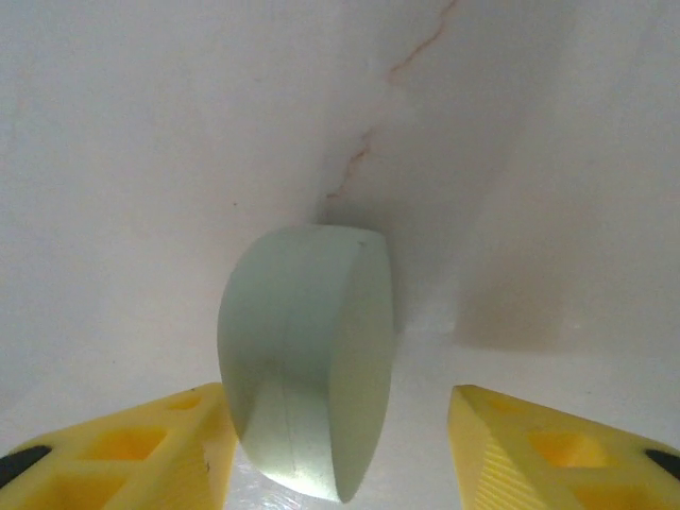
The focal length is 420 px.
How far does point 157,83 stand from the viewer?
0.092 meters

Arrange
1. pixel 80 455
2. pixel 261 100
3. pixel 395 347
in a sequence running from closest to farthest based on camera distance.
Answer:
pixel 80 455
pixel 261 100
pixel 395 347

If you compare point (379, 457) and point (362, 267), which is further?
point (379, 457)

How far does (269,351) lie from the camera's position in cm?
7.2

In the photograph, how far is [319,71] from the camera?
81mm

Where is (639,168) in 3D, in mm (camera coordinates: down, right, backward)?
(-16, 54, -74)

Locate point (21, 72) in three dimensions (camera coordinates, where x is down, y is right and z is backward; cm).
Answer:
(-4.4, -7.7, -10.0)

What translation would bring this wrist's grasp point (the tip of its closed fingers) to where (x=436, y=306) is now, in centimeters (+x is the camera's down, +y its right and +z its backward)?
(-2.1, 2.2, -0.5)

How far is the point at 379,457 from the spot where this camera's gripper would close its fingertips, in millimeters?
48

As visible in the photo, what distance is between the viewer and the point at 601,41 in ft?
0.221

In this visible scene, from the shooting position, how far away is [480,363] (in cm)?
10.3

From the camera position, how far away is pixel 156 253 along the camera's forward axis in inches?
4.54

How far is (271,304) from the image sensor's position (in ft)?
0.241

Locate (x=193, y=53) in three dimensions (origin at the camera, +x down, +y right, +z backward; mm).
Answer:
(-42, -30, -87)

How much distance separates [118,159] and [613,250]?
114 mm

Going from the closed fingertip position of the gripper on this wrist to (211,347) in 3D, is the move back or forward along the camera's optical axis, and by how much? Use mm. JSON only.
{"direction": "forward", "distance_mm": 33}

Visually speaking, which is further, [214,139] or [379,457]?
[379,457]

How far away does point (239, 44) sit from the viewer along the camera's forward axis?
8.3 cm

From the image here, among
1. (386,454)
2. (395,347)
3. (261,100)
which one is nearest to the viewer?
(261,100)

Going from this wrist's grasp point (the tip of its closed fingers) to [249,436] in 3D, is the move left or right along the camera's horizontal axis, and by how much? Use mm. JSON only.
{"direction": "left", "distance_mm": 18}

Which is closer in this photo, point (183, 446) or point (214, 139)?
point (183, 446)

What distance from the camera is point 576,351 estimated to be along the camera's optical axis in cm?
9.4

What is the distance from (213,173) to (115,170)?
0.093 ft

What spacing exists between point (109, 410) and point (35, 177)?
9.4cm

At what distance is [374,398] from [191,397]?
0.127 ft

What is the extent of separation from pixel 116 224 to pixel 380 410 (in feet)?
0.282

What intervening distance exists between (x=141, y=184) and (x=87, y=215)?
0.024 metres
